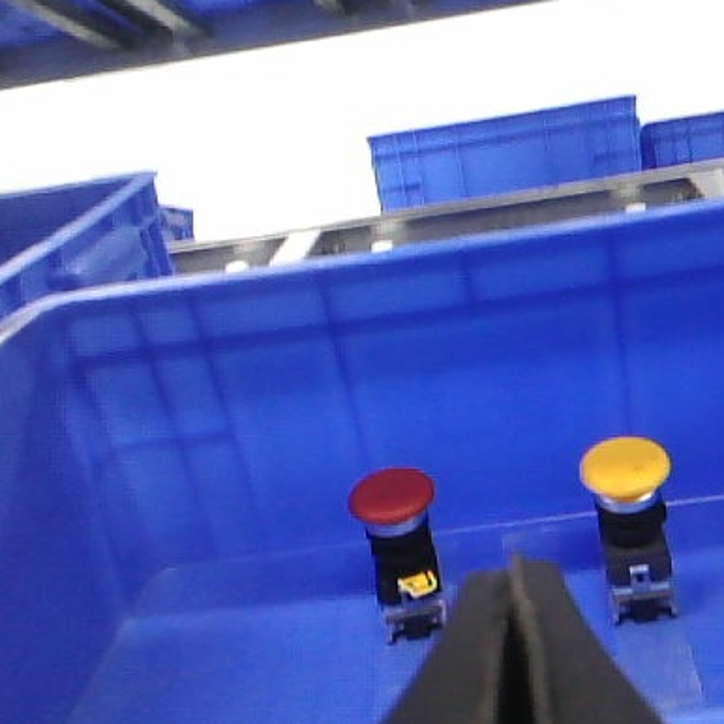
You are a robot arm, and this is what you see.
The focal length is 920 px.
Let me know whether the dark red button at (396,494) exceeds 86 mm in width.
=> No
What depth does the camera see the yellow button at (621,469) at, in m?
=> About 0.394 m
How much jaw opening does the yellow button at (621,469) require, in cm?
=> About 3.8 cm
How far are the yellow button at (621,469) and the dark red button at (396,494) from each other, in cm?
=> About 10.1 cm
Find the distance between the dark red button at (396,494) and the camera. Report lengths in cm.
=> About 41.3 cm
